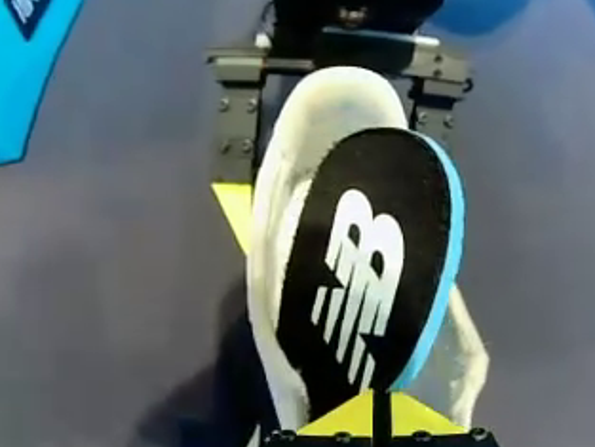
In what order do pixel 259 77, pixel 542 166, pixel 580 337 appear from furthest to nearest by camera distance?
pixel 542 166 → pixel 580 337 → pixel 259 77

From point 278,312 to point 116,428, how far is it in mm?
143

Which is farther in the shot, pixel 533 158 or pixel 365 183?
pixel 533 158

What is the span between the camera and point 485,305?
0.227m

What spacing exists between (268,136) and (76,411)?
0.215m

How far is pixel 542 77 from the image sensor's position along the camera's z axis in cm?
29.5

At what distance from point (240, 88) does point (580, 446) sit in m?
0.309

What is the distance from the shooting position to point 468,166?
26.0 centimetres

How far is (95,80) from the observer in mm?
277

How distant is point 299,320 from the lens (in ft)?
0.453

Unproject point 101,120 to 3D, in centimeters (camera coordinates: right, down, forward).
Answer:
(-14.7, -7.4, 26.5)

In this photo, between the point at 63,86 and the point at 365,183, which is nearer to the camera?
the point at 365,183

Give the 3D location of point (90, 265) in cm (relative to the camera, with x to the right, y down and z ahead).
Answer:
(-13.3, 2.4, 23.1)

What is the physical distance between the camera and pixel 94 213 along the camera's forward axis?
24.2 centimetres

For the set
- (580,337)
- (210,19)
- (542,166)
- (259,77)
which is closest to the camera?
(259,77)

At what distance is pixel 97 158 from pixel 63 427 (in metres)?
0.175

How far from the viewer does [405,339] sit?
102 millimetres

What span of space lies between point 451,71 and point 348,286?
4.74 inches

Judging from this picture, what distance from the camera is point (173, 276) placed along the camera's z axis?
230 millimetres

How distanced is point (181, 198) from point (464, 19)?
0.286m

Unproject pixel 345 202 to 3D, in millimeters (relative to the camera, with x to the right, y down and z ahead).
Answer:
(15, -7, 129)

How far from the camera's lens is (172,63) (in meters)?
0.282

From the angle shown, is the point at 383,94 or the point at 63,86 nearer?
the point at 383,94
